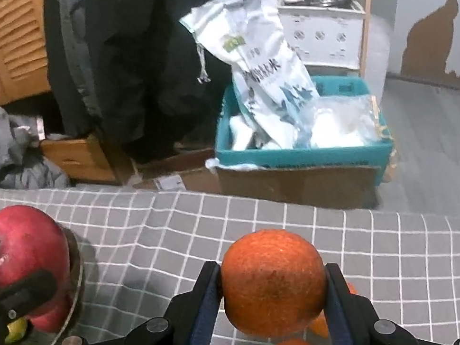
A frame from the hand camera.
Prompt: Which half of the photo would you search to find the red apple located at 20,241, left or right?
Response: left

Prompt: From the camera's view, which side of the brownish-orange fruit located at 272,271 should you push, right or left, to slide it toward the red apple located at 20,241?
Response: right

